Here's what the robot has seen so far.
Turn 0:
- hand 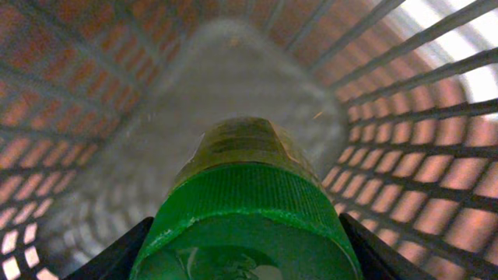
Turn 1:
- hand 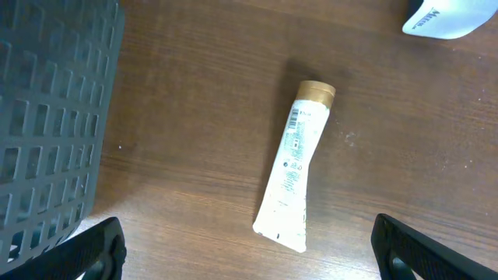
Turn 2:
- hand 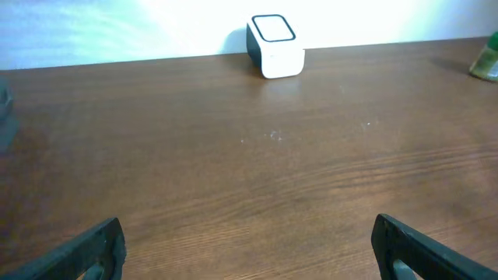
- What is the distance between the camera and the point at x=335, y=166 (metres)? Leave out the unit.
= 0.322
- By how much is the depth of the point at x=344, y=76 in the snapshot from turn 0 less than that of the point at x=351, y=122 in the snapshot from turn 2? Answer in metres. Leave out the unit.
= 0.131
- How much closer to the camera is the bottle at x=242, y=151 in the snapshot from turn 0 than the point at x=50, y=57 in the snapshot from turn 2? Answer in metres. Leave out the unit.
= 0.401
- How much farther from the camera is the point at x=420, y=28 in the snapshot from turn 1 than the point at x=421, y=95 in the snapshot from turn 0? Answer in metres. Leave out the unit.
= 0.132
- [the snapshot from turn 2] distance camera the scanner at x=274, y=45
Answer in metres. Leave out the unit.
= 0.464
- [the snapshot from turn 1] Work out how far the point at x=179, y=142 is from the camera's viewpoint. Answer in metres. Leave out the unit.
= 0.354
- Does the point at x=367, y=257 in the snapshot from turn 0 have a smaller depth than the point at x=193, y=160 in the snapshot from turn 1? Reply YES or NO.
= YES
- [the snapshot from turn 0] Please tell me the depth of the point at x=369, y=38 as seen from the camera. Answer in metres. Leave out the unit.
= 0.205
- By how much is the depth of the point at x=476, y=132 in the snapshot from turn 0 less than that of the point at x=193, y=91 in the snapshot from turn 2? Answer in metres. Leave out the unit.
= 0.268
